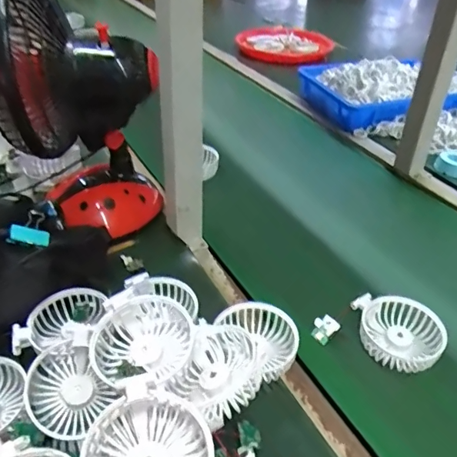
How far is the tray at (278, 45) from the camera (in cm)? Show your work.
Edges: (234, 38), (334, 49)
Real span ≈ 30.8 cm
Span in pixels = √((334 - 234)² + (49 - 38)²) = 101 px
Focal length ≈ 470 px
Depth = focal length × real span / span in pixels = 470 × 30.8 / 101 = 143.3 cm
